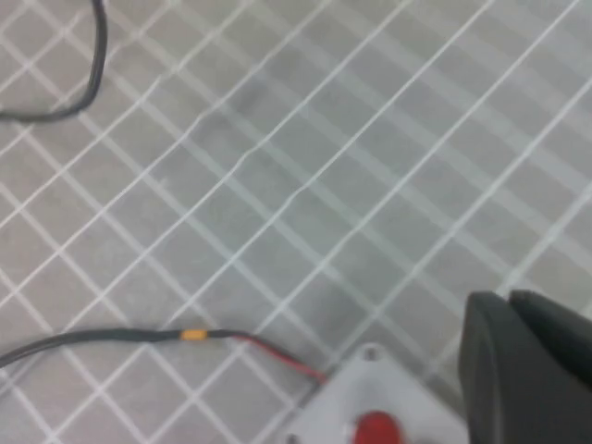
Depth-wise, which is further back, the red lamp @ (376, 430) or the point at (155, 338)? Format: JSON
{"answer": "point at (155, 338)"}

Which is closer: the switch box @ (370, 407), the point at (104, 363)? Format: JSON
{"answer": "switch box @ (370, 407)"}

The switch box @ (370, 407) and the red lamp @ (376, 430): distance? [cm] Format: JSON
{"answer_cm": 2}

